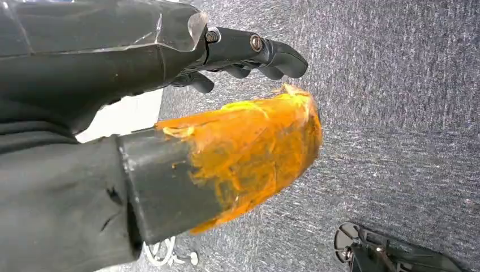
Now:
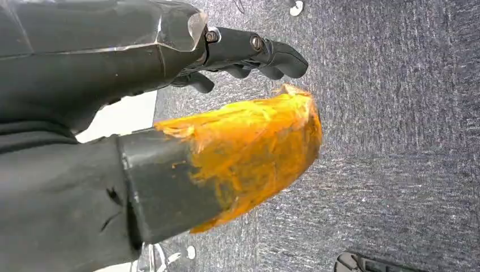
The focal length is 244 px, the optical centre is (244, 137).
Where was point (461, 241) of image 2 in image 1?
[469, 224]
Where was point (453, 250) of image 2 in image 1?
[458, 232]
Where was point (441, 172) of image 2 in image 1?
[464, 155]
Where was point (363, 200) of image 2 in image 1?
[374, 175]
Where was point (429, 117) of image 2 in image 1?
[463, 95]
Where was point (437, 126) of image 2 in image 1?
[471, 105]
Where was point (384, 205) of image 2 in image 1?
[395, 182]
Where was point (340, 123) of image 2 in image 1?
[362, 93]
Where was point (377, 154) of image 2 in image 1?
[397, 130]
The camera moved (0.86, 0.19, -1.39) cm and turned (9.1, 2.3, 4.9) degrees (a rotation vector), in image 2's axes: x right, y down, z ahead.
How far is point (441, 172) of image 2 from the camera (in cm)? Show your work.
Match in image 1: (464, 155)
Lens distortion: small
With the camera's turn undone = (464, 155) rotated by (-9.1, -2.3, -4.9) degrees = (453, 175)
Shift in x = 453 − 441 = 12 px
Pixels from centre = 453 − 244 = 209 px
Depth = (focal length × move right − pixels from centre × move ahead) ÷ shift = (244 × 0.86 − 209 × (-1.39)) ÷ 12 = (209.84 − (-290.51)) ÷ 12 = 500.35 ÷ 12 = 41.7 cm
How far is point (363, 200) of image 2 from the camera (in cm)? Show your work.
Match in image 1: (374, 175)
Lens distortion: small
With the camera's turn undone = (374, 175) rotated by (-9.1, -2.3, -4.9) degrees = (370, 204)
Shift in x = 370 − 363 = 7 px, too small to triangulate
Depth by eye ≈ 50.3 cm
